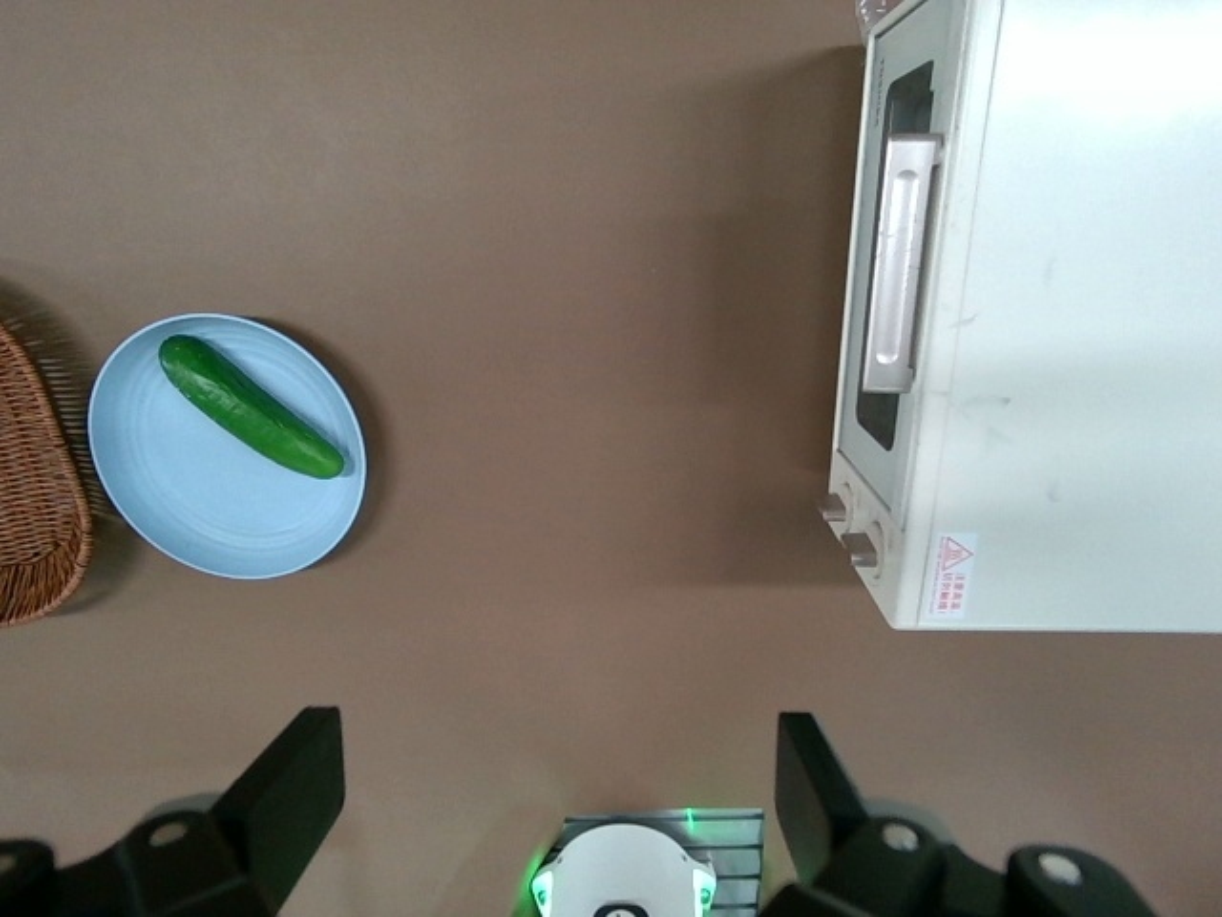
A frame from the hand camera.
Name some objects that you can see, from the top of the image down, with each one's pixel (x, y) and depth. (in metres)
1. green cucumber: [203, 375]; 0.569 m
2. white toaster oven: [1028, 426]; 0.395 m
3. light blue plate: [212, 505]; 0.632 m
4. brown wicker basket: [44, 512]; 0.632 m

